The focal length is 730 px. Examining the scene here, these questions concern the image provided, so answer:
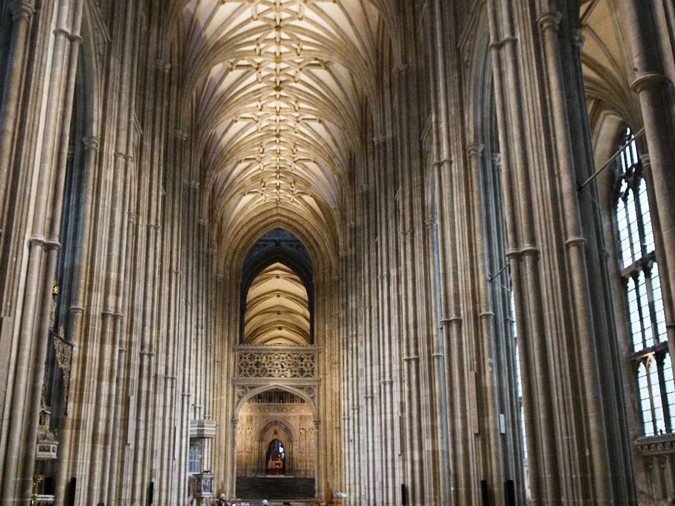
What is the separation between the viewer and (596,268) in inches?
477

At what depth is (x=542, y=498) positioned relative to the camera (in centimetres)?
1196

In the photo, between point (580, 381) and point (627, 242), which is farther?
point (627, 242)

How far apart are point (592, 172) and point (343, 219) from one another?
111 feet

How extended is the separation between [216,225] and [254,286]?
59.2 feet

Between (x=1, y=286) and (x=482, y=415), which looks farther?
(x=482, y=415)

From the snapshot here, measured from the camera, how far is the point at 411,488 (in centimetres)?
2313

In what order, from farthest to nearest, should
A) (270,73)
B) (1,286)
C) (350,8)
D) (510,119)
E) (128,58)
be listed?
(270,73) → (350,8) → (128,58) → (510,119) → (1,286)

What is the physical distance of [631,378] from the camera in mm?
23248

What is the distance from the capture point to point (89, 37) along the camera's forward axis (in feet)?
56.3

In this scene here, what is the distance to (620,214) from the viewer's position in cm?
2479

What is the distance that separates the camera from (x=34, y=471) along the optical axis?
14.8 m

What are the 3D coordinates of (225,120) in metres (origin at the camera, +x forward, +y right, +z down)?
(41.40, -6.42, -7.60)

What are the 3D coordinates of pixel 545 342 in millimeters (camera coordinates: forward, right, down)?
(12238, 3378, 1460)

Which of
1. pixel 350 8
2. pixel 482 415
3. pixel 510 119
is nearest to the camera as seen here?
pixel 510 119

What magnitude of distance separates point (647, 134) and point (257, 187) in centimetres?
4292

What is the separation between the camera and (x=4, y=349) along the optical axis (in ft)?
35.4

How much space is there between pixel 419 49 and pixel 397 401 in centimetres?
1283

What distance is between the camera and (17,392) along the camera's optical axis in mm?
11090

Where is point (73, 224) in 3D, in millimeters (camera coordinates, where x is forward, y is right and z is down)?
(16672, -6173, -656)

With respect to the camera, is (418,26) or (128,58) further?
(418,26)

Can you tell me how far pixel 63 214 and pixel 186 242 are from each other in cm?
1847

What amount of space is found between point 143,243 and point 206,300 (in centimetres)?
2157
